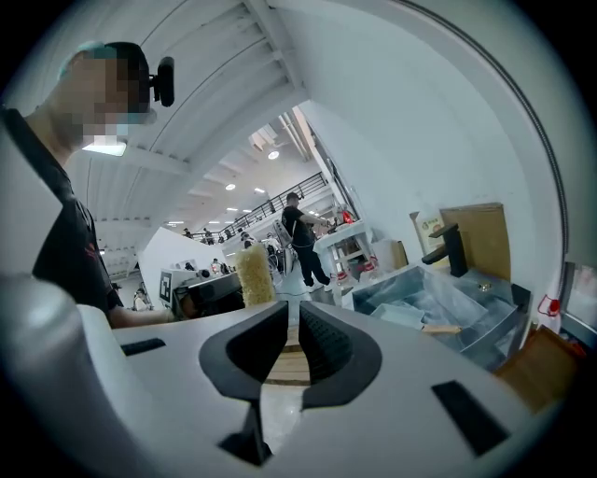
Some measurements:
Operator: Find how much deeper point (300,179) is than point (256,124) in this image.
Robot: 4.72 metres
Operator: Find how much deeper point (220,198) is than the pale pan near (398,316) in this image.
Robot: 5.29 metres
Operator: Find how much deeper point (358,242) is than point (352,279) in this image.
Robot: 0.34 metres
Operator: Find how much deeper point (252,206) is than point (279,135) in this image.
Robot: 1.59 metres
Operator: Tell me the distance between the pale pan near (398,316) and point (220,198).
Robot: 6.77 metres
